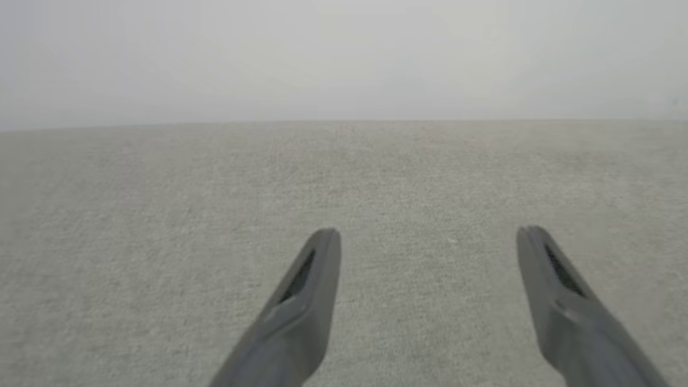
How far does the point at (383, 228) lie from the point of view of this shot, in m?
0.236
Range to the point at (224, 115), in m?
0.541
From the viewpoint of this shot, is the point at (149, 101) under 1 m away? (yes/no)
Yes.
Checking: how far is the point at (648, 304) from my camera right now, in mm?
184
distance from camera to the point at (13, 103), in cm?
51.5
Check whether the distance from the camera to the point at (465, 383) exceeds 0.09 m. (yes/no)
Yes.
